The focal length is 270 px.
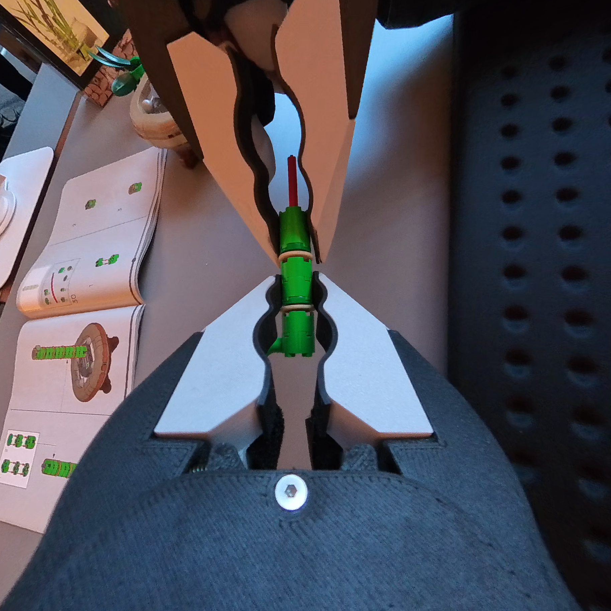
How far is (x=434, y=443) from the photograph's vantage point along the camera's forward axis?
2.47 inches

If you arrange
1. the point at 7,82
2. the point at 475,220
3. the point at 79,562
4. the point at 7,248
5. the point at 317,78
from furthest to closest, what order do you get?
the point at 7,82 → the point at 7,248 → the point at 475,220 → the point at 317,78 → the point at 79,562

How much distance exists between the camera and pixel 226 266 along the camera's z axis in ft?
0.758

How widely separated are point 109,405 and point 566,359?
319 millimetres

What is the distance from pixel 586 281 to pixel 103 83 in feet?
1.791

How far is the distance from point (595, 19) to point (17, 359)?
21.52 inches

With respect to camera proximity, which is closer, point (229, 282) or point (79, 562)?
point (79, 562)

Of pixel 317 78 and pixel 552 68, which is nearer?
pixel 317 78

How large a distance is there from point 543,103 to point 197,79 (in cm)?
18.6

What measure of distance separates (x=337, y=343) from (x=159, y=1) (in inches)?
5.55

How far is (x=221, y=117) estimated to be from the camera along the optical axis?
0.114 m

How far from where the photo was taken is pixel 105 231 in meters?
0.293

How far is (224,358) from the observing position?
84 millimetres

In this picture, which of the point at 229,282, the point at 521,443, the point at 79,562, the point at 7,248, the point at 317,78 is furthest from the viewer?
the point at 7,248

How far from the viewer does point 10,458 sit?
0.262m

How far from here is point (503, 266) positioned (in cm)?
14.3

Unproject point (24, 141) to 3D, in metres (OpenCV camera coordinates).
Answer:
(-0.465, -0.271, 0.434)

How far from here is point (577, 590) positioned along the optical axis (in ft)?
0.354

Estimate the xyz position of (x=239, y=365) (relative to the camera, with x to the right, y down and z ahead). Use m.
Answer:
(-0.020, 0.018, 0.082)

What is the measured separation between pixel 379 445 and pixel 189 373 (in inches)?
2.16

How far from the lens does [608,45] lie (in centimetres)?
15.2

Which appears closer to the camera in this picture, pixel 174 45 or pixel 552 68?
pixel 174 45

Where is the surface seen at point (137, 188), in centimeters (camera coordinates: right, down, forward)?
(-19.0, -13.2, 29.9)
